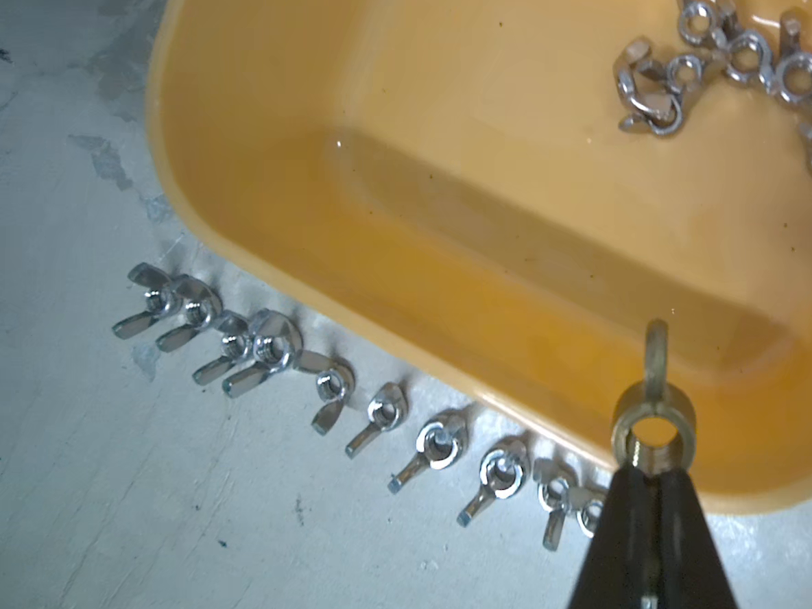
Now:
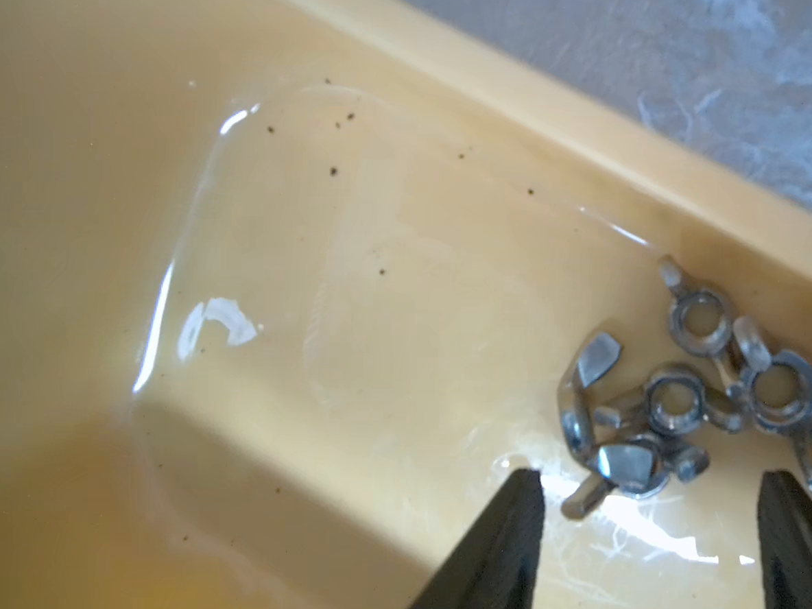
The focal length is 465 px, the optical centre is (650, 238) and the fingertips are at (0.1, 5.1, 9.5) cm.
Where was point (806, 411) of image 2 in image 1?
[762, 65]
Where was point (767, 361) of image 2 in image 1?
[738, 35]
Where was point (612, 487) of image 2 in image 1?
[648, 119]
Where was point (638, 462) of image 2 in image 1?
[663, 101]
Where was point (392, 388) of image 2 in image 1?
[508, 97]
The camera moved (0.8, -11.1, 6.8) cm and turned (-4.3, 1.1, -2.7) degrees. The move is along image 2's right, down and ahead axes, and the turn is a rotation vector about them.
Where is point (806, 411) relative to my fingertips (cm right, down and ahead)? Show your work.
Same point in image 1: (762, 65)
Lens distortion: small, but non-square pixels can throw off triangulation
Depth ≈ 10.8 cm
Right of the camera ≈ 3.7 cm
Down from the camera ≈ 3.8 cm
Offset = (right, down, depth) - fingertips = (3.7, 3.8, 10.8) - (0.1, 5.1, 9.5) = (3.6, -1.3, 1.3) cm
Between the fingers? no
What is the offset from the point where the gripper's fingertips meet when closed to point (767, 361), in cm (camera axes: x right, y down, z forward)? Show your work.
Same point in image 1: (738, 35)
Lens distortion: small, but non-square pixels can throw off triangulation
Depth ≈ 10.7 cm
Right of the camera ≈ 2.7 cm
Down from the camera ≈ 2.6 cm
Offset = (right, down, depth) - fingertips = (2.7, 2.6, 10.7) - (0.1, 5.1, 9.5) = (2.6, -2.5, 1.2) cm
Between the fingers? no
